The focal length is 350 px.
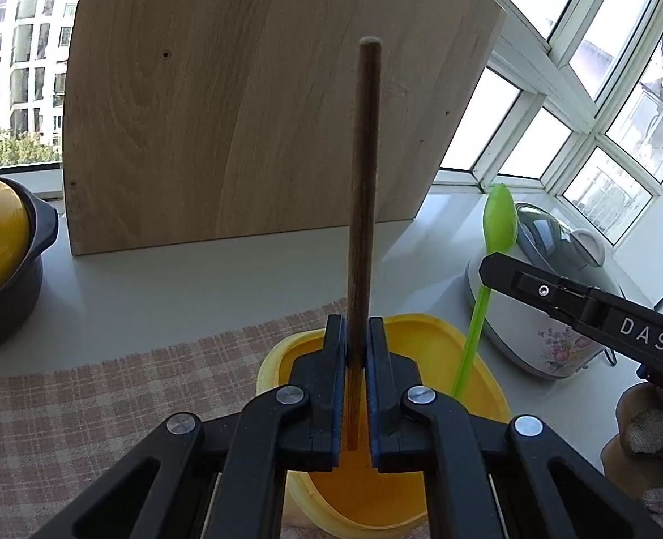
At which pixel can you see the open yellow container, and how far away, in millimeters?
(482, 389), 207 millimeters

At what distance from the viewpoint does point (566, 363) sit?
38.6cm

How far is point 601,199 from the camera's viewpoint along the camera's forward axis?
4.055ft

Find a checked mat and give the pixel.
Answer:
[39, 418]

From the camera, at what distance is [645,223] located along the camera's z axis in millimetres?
1023

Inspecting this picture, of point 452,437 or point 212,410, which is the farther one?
point 212,410

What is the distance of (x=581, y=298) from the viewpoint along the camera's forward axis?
10.9 cm

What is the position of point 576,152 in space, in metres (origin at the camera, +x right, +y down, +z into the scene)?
(1.095, -0.504, 1.221)

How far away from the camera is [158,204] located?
325 mm

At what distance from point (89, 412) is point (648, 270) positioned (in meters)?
1.74

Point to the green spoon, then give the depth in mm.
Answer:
(499,221), 170 mm

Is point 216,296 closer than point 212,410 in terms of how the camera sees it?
No

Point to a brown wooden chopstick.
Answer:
(362,175)

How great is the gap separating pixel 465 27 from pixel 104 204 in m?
0.50

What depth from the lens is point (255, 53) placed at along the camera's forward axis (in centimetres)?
27.4

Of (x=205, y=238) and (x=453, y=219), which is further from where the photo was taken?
(x=453, y=219)

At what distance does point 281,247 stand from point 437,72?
12.60 inches

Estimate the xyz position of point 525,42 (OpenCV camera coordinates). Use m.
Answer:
(0.381, -0.443, 0.503)

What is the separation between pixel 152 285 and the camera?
1.055 ft

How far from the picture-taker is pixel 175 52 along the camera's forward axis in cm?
23.3

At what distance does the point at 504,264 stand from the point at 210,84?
281 millimetres
